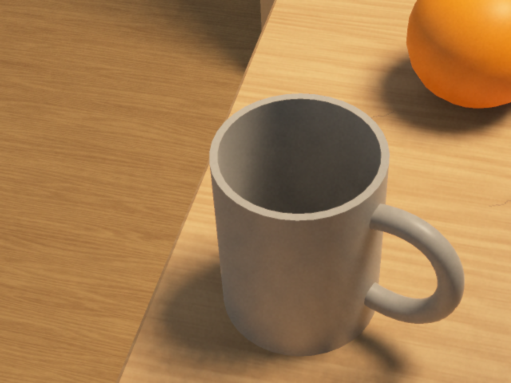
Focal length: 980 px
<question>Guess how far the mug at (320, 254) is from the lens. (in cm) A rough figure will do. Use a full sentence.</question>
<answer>Looking through the camera, the mug at (320, 254) is about 35 cm away.</answer>
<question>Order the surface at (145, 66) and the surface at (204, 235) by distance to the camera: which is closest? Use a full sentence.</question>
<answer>Of the surface at (145, 66) and the surface at (204, 235), the shallower in depth is the surface at (204, 235).</answer>
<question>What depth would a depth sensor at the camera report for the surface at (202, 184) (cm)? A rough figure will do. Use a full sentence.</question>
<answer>Looking through the camera, the surface at (202, 184) is about 47 cm away.</answer>
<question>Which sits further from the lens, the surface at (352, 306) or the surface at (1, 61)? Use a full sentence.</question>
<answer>As for the surface at (1, 61) and the surface at (352, 306), the farther away is the surface at (1, 61).</answer>
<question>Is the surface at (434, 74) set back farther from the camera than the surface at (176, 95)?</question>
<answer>no</answer>
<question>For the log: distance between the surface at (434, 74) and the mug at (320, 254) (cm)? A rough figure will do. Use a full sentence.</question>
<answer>The mug at (320, 254) lies at a distance from the surface at (434, 74) of about 15 cm.</answer>
